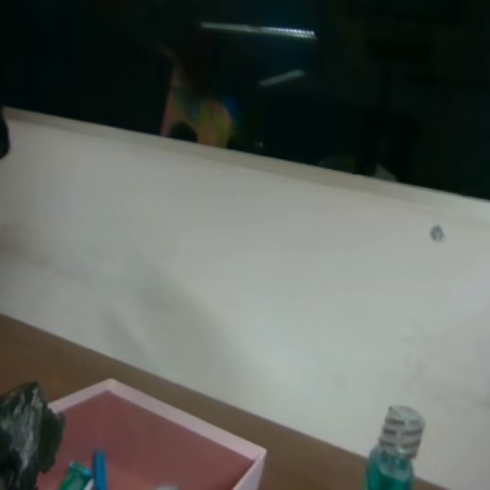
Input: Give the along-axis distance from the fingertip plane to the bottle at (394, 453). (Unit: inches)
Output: 7.2 inches
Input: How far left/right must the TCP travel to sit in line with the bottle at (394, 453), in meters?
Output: Right: 0.107 meters
